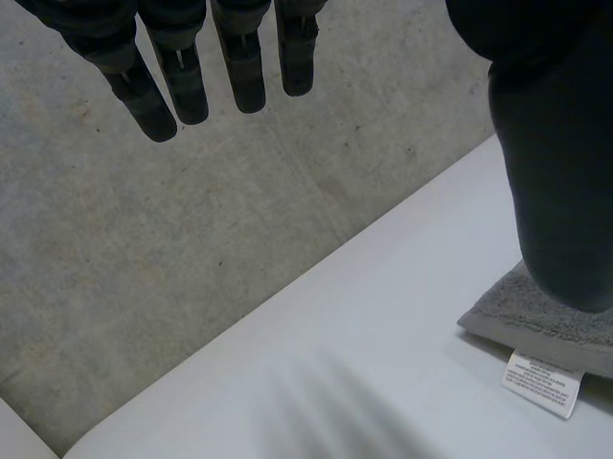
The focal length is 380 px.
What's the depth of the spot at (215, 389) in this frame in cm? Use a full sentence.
Seen from the camera, the spot at (215, 389) lies at a depth of 49.5 centimetres.

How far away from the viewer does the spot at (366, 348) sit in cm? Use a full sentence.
The spot at (366, 348) is at a depth of 39.7 centimetres.

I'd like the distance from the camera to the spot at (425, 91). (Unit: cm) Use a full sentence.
The camera sees the spot at (425, 91) at a depth of 74.2 centimetres.

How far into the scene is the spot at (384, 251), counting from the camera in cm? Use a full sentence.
From the lens, the spot at (384, 251) is about 57.0 centimetres away.

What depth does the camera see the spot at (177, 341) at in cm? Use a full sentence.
The distance from the camera to the spot at (177, 341) comes out to 61.3 centimetres.

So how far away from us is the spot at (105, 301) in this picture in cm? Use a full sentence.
The z-distance from the camera to the spot at (105, 301) is 57.6 centimetres.

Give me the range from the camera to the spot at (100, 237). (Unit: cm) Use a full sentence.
The z-distance from the camera to the spot at (100, 237) is 56.8 centimetres.

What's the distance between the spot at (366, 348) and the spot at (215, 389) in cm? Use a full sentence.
The straight-line distance between the spot at (366, 348) and the spot at (215, 389) is 22.6 centimetres.

